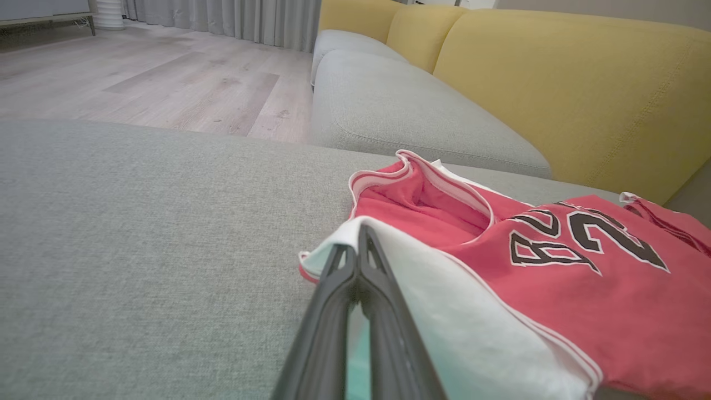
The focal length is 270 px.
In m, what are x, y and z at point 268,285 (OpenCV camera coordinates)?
(-0.051, 0.044, 0.161)

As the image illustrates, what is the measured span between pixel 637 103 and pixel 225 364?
81.0cm

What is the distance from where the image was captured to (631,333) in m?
0.149

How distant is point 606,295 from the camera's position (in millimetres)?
172

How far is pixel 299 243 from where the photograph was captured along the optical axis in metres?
0.191

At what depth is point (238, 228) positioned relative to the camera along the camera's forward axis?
0.192m

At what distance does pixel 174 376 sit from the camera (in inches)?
4.56

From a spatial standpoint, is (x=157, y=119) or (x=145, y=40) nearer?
(x=157, y=119)

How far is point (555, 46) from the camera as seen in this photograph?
2.371 ft

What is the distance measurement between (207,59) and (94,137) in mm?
2227

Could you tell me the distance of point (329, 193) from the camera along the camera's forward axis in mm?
250

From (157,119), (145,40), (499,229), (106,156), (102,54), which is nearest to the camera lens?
(499,229)

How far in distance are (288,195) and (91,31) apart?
10.193 feet

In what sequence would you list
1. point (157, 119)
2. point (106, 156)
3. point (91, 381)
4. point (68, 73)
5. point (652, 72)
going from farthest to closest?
1. point (68, 73)
2. point (157, 119)
3. point (652, 72)
4. point (106, 156)
5. point (91, 381)

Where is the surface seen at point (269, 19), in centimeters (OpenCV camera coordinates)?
(-93.5, -210.6, 291.3)

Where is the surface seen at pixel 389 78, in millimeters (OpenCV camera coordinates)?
(108, -424, 858)

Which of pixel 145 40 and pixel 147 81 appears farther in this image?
pixel 145 40

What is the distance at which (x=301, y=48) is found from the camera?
310.9 cm

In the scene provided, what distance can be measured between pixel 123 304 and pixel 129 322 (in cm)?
1.3

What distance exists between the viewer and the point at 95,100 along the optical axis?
43.95 inches

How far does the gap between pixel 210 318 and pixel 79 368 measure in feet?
0.179

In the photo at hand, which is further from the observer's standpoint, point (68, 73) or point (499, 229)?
point (68, 73)

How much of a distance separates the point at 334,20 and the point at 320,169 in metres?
2.581
